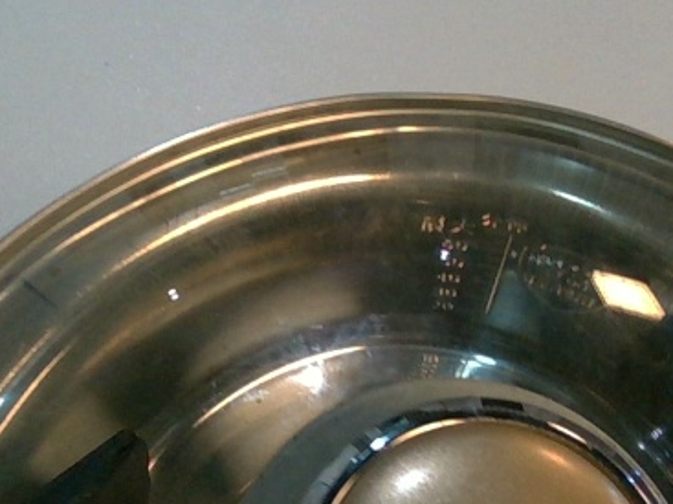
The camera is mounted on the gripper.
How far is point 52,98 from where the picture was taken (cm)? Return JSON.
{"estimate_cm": 39.2}
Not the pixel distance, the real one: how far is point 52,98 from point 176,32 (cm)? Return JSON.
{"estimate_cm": 7.6}
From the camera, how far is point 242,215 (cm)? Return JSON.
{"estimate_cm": 18.1}
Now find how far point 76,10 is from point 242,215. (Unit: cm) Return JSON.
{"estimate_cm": 30.3}
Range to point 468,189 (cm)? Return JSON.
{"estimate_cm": 18.8}
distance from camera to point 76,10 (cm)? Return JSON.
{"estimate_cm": 42.8}
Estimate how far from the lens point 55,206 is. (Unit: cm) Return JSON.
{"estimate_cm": 16.7}
